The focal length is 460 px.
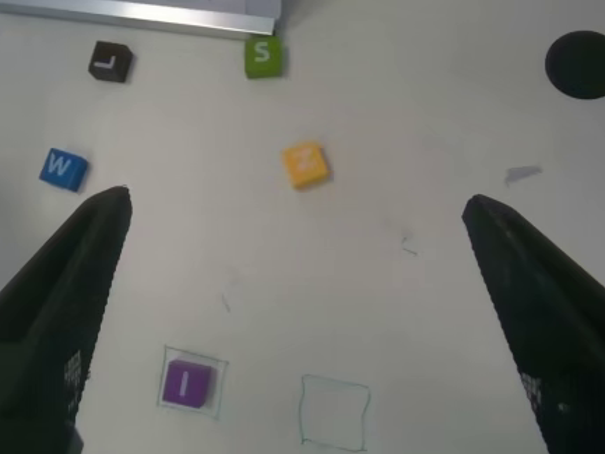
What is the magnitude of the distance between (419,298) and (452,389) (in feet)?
0.225

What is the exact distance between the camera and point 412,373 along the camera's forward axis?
344 mm

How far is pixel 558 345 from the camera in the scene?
0.287 feet

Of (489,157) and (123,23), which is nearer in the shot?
(489,157)

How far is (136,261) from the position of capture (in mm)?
363

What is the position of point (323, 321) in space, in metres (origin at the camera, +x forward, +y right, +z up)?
(0.352, 0.015, -0.073)

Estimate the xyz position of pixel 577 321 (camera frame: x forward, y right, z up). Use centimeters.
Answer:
(8.3, 4.8, -1.7)

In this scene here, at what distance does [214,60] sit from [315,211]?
0.527 feet

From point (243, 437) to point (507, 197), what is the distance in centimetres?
27.3

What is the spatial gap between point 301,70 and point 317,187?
0.104 metres

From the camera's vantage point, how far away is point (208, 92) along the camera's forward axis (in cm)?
38.6

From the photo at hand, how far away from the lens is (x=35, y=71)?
1.299 ft

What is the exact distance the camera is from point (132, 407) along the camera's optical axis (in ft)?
1.129

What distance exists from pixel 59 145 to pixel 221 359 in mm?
235

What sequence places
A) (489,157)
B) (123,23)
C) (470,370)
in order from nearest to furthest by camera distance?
(470,370), (489,157), (123,23)

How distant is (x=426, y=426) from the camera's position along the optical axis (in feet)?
1.106

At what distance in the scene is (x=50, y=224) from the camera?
0.372m

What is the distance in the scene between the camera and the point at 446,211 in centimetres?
36.3

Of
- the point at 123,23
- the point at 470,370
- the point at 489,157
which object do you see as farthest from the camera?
the point at 123,23

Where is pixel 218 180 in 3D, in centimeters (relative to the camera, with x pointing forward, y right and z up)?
(37.3, -7.0, 3.8)

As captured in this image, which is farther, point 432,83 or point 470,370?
point 432,83

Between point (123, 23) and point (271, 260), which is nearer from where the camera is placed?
point (271, 260)

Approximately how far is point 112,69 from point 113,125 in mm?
47
